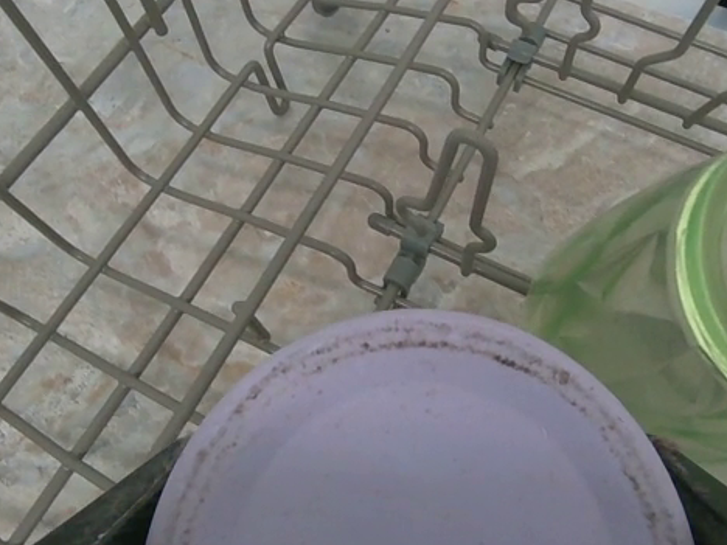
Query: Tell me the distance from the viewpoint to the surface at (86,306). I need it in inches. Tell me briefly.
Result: From the lens, the surface at (86,306) is about 10.5 inches away.
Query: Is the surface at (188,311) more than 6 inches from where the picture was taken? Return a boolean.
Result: true
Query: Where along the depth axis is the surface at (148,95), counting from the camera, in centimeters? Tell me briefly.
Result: Relative to the camera, the surface at (148,95) sits at a depth of 31.2 centimeters.
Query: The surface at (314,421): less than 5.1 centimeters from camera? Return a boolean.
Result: false
